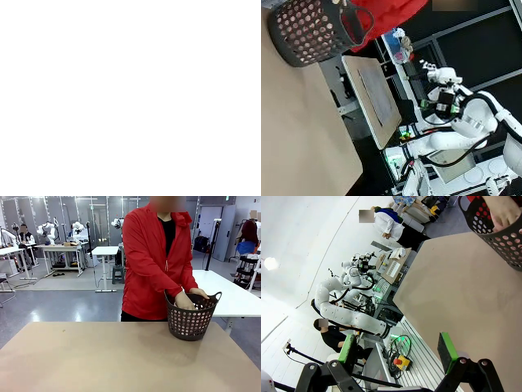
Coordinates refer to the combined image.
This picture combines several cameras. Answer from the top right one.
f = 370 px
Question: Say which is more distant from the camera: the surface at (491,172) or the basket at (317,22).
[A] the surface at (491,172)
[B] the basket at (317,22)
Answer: [A]

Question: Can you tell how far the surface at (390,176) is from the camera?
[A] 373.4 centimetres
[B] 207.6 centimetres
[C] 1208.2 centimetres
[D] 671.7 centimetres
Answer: [B]

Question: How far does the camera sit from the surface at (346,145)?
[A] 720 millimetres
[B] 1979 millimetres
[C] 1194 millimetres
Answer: [C]

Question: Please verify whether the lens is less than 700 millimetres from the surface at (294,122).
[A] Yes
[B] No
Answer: [B]

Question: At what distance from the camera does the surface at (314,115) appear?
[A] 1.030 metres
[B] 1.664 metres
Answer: [A]

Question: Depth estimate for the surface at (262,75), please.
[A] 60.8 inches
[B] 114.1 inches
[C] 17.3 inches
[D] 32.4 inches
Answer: [D]

